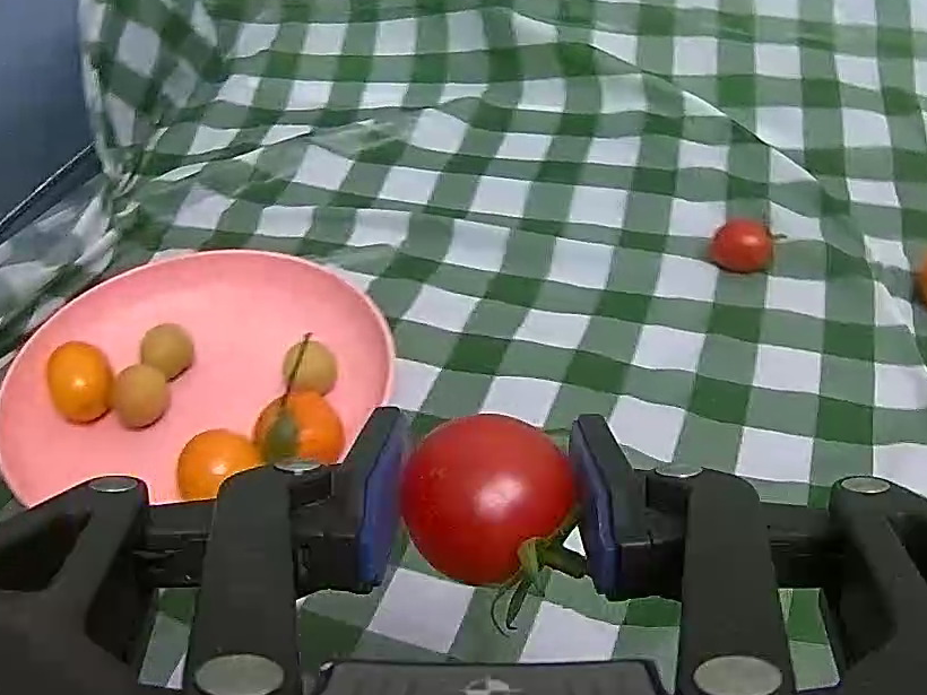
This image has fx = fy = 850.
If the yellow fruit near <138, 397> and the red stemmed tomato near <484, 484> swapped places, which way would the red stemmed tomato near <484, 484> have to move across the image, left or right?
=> left
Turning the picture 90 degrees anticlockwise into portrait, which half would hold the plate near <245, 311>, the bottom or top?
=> bottom
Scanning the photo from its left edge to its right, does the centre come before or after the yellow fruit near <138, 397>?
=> after
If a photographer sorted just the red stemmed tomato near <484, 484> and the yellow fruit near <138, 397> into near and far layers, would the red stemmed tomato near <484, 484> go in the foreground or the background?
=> the foreground
